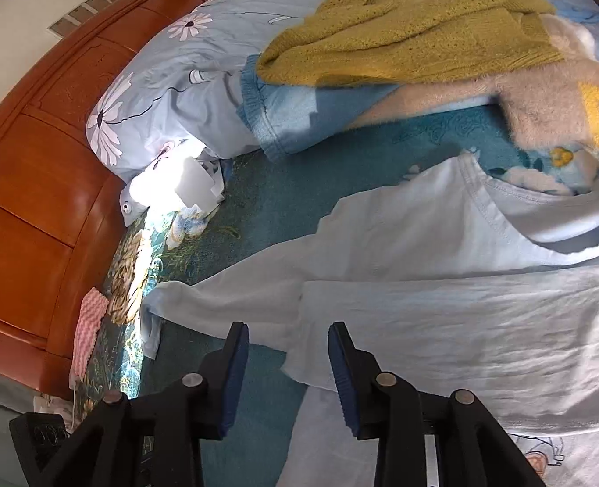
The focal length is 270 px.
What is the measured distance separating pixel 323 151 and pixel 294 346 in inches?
8.77

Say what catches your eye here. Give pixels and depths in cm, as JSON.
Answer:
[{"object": "pale-blue long-sleeved cotton shirt", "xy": [440, 275], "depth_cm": 17.1}]

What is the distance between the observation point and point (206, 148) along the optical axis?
0.390 m

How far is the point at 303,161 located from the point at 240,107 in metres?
0.108

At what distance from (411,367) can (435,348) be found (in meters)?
0.020

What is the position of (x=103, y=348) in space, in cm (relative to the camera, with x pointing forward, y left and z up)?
(42.9, 41.8, -21.7)

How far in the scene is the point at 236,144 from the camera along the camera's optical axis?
369mm

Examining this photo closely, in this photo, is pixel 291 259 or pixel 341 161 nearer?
pixel 291 259

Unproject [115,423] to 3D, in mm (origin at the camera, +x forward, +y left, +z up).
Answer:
(49, 52, -50)

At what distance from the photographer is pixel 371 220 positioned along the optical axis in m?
0.222

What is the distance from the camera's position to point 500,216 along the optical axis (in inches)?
5.93

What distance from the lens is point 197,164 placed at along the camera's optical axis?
381 mm

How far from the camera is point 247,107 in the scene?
295 mm

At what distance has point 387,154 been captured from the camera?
258mm

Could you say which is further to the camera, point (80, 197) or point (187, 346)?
point (80, 197)

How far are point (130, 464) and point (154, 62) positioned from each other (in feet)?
2.246

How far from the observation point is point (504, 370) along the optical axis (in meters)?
0.117

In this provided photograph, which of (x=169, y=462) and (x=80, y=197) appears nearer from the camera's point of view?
(x=169, y=462)
